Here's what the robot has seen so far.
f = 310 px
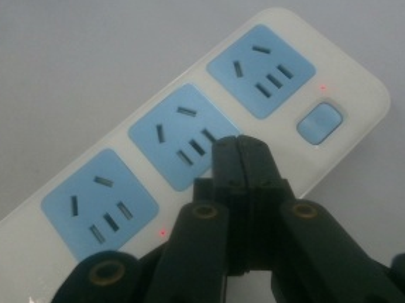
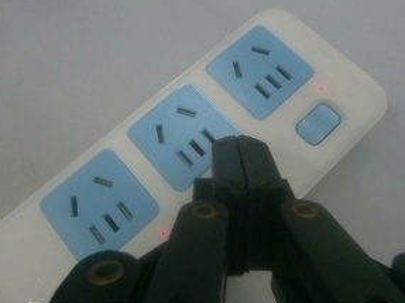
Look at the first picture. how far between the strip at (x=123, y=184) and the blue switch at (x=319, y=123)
about 0.079 meters

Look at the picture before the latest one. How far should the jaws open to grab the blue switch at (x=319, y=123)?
about 0.011 meters

